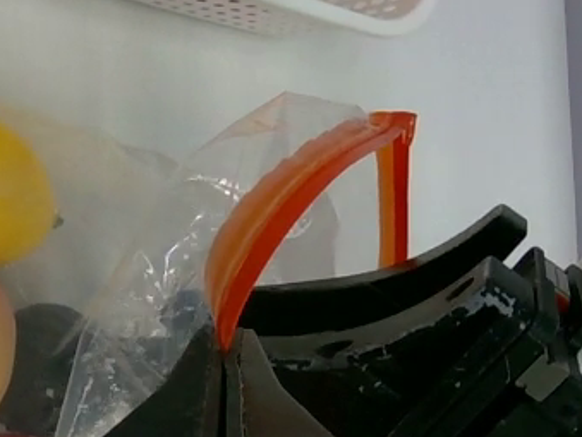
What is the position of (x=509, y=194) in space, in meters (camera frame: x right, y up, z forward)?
(0.196, 0.021, 0.634)

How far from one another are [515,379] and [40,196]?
0.20m

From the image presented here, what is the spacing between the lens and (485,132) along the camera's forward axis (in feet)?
2.02

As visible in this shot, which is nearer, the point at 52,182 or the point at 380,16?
the point at 52,182

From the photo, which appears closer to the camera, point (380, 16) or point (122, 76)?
point (122, 76)

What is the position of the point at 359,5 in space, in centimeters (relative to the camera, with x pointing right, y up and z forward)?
(4.2, 13.4, 43.9)

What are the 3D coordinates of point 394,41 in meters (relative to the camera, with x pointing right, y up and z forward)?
(0.077, 0.134, 0.531)

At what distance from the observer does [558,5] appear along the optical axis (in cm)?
74.1

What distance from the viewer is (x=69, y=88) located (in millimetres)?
334

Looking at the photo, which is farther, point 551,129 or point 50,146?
point 551,129

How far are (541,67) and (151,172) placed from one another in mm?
481

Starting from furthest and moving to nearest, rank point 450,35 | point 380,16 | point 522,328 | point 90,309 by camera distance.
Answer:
point 450,35 → point 380,16 → point 90,309 → point 522,328

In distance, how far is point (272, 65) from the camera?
1.431ft

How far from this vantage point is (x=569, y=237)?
71.3 centimetres

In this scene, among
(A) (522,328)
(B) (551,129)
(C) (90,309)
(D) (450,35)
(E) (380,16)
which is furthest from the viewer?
(B) (551,129)

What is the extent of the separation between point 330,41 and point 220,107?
11.7 cm

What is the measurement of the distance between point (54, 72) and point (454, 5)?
38.4 cm

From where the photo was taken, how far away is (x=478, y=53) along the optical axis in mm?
616

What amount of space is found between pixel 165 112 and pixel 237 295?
10.13 inches

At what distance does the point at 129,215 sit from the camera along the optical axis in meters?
0.35

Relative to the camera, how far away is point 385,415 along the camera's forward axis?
0.17 m

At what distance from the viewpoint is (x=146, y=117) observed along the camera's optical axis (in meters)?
0.36

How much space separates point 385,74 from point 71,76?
26.1cm
